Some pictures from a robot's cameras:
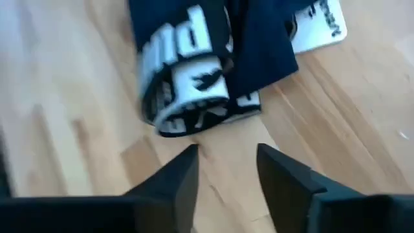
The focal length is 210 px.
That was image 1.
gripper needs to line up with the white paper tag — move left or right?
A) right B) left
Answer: A)
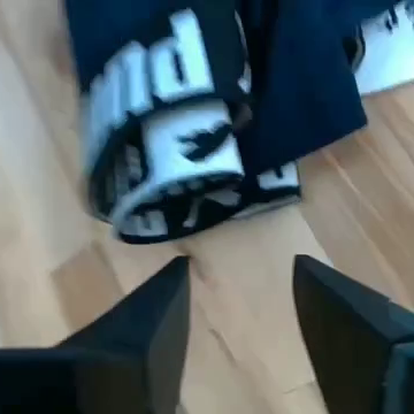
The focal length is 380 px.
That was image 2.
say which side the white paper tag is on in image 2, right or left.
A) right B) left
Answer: A)
